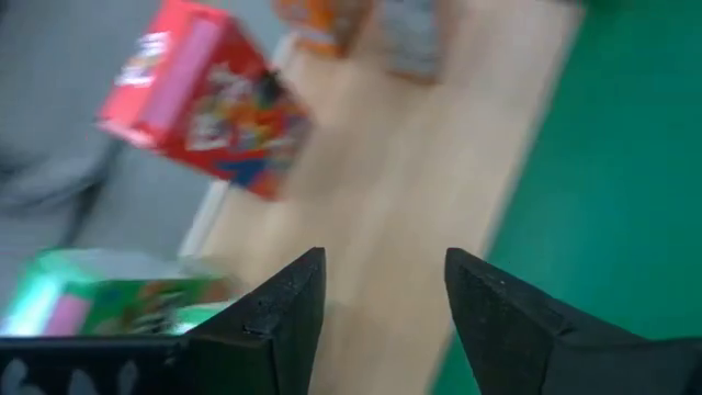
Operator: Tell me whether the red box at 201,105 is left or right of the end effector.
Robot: left
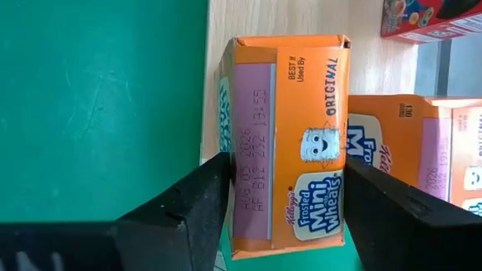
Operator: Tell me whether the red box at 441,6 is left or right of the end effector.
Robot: right
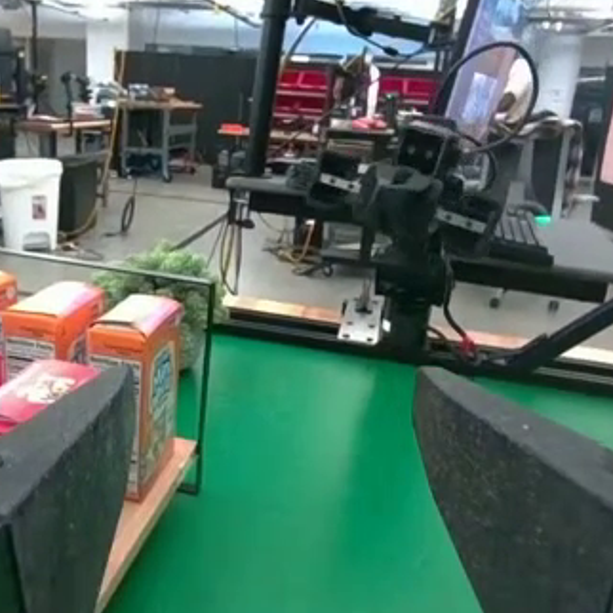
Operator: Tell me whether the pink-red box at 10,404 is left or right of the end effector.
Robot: left
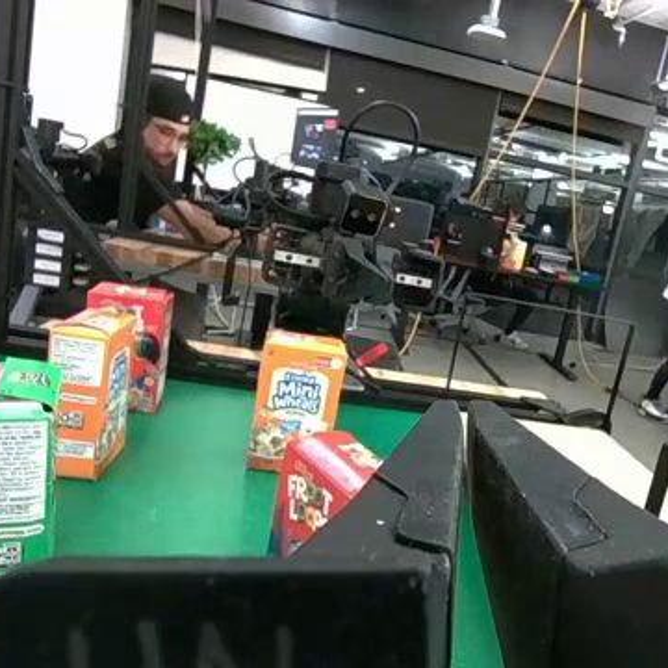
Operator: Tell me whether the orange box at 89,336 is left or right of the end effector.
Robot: left
